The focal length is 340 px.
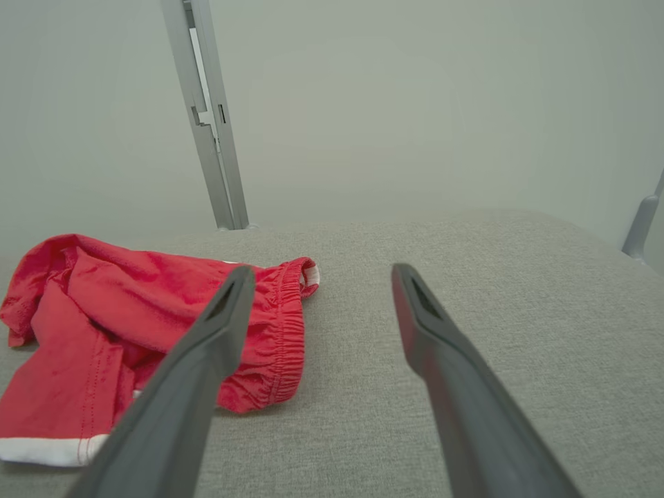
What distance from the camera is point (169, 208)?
0.75 metres

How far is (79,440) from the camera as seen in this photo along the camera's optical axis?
185 mm

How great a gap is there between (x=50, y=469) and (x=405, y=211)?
2.387ft

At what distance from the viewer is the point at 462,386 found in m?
0.07

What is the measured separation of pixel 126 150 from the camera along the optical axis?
677 mm

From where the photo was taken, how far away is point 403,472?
189mm

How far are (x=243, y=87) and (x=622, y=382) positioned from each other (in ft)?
2.22

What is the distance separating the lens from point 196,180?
721 millimetres

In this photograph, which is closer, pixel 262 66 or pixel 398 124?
pixel 262 66

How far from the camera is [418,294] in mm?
96

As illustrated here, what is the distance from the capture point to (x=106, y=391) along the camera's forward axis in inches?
8.04

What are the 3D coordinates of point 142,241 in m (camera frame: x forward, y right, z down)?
(0.451, -0.260, -0.011)

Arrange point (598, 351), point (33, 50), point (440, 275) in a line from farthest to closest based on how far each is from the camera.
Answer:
point (33, 50)
point (440, 275)
point (598, 351)

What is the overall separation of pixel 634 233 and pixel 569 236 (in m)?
0.65

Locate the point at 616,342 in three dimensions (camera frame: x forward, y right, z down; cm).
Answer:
(26.3, 21.2, 7.0)

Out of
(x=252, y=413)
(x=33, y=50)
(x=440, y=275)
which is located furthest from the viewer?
(x=33, y=50)

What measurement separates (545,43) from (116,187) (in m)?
0.91

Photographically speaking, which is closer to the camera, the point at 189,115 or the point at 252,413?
the point at 252,413

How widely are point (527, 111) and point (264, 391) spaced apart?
0.76 metres

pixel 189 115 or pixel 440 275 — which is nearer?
pixel 440 275

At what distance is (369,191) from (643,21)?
601mm

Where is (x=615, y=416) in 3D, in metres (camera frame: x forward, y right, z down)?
(0.212, 0.172, 0.102)

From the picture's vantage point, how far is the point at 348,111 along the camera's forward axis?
26.72 inches
